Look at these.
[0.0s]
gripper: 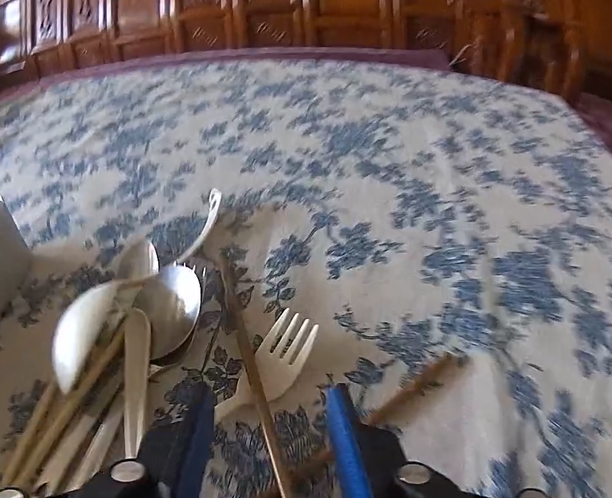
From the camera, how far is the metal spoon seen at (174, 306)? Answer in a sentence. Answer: The camera is 19.8 cm from the metal spoon seen at (174, 306).
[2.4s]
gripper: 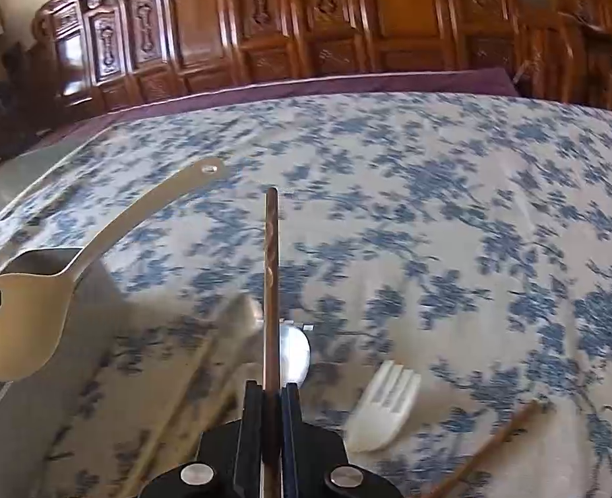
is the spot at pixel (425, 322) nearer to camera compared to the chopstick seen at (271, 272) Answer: No.
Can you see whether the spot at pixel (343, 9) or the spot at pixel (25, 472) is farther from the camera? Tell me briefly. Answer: The spot at pixel (343, 9), I'd say.
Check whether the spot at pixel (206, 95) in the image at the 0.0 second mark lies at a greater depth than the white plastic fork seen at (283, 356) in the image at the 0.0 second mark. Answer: Yes.
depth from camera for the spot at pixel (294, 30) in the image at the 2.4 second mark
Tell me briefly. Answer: About 118.7 cm.
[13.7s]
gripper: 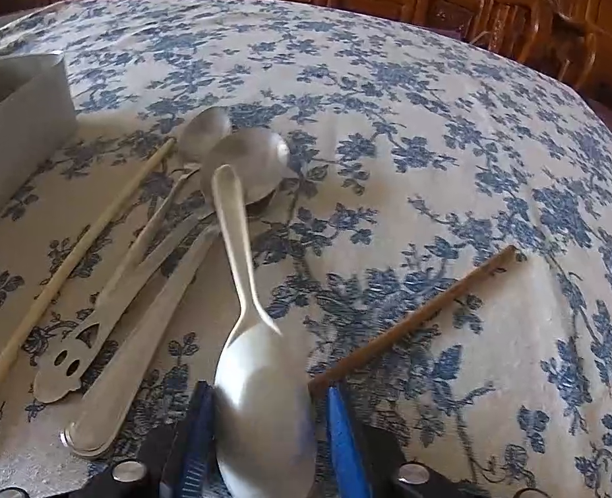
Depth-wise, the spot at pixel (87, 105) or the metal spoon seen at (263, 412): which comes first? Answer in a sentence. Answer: The metal spoon seen at (263, 412) is closer.
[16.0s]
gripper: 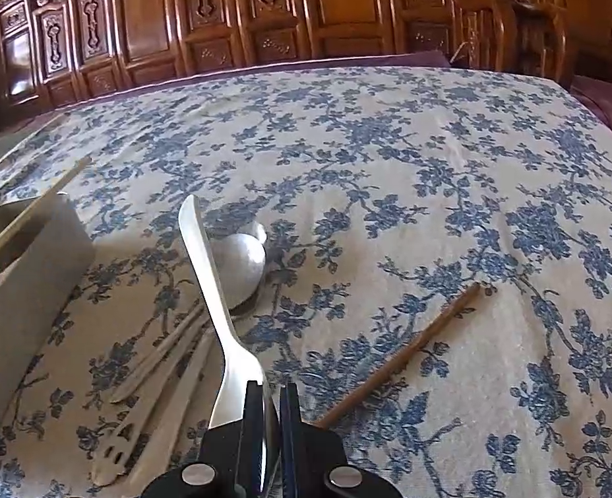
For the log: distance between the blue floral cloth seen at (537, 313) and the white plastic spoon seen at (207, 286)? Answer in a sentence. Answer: That's roughly 17.9 cm.
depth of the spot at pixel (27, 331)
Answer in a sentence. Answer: That's 21.1 cm.
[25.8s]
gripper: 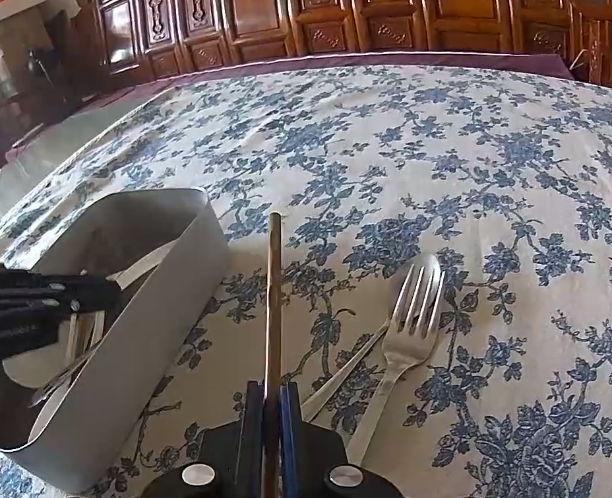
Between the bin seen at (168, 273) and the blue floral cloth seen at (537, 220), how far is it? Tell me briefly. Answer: Around 25.7 cm.
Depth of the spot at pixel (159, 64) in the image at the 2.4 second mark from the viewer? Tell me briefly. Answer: Around 138.2 cm.
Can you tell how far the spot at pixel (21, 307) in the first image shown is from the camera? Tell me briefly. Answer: Maybe 21.6 cm.
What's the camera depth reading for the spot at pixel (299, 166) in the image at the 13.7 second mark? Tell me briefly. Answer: Maybe 22.7 cm.
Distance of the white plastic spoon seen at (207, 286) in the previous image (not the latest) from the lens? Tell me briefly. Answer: Roughly 15.9 cm from the viewpoint.
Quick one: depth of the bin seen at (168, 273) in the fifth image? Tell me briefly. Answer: Depth: 22.0 cm.
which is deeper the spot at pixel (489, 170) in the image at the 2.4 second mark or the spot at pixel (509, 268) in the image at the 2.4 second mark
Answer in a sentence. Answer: My answer is the spot at pixel (489, 170) in the image at the 2.4 second mark.
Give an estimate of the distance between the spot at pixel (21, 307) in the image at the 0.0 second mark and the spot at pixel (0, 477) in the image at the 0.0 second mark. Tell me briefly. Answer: approx 11.9 cm
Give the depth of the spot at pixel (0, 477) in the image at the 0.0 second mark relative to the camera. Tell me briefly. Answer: 13.1 cm.
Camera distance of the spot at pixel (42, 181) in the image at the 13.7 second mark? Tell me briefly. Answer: About 19.5 cm.
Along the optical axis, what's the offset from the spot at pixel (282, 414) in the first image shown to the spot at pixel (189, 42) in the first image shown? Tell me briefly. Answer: 102.9 cm farther.
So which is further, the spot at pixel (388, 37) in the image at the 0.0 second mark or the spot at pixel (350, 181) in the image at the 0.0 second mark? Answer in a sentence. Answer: The spot at pixel (388, 37) in the image at the 0.0 second mark is farther.
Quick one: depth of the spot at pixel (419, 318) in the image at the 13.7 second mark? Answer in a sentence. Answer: I'd estimate 16.0 cm.
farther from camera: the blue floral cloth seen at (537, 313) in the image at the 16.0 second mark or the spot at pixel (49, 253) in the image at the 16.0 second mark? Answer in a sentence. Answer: That would be the spot at pixel (49, 253) in the image at the 16.0 second mark.
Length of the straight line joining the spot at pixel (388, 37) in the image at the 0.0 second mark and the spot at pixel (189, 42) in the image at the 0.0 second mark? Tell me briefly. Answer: approx 64.0 cm
